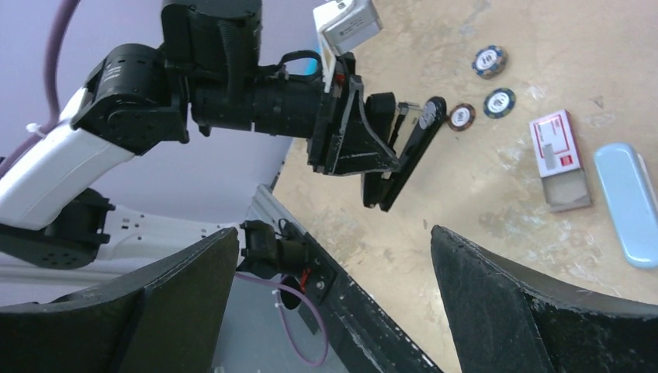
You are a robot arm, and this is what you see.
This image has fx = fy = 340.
(1) Tell me if the surface at (x=316, y=333) is beyond 10 in from the camera.
Solution: Yes.
(2) Need depth of the surface at (x=156, y=116) from the camera. [inches] Reply in plain English.
Solution: The distance from the camera to the surface at (x=156, y=116) is 10.6 in.
(3) distance from camera to the surface at (x=69, y=199)? [inches] Reply in plain English.
Solution: The depth at the surface at (x=69, y=199) is 13.5 in.
